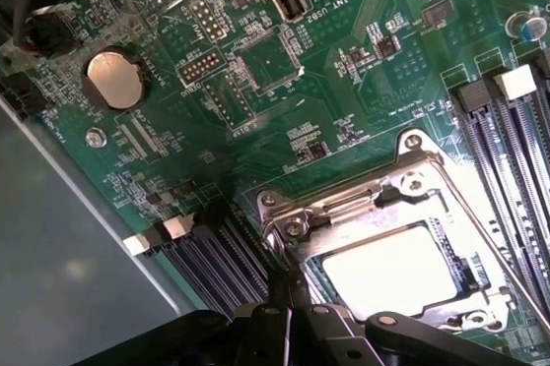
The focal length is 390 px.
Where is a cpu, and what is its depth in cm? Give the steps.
Pixel: (390, 269)
Opposite edges: (340, 295), (443, 260)
Apparent span = √((443 − 340)² + (295 − 260)²) = 109 px
True span ≈ 4.2 cm
Distance from the camera = focal length × true span ÷ apparent span = 390 × 4.2 ÷ 109 = 15.0 cm
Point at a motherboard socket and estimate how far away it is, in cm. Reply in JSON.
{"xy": [415, 180], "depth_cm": 13.1}
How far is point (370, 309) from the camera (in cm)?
15.9
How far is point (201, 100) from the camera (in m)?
0.136
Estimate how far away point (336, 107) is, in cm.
12.9
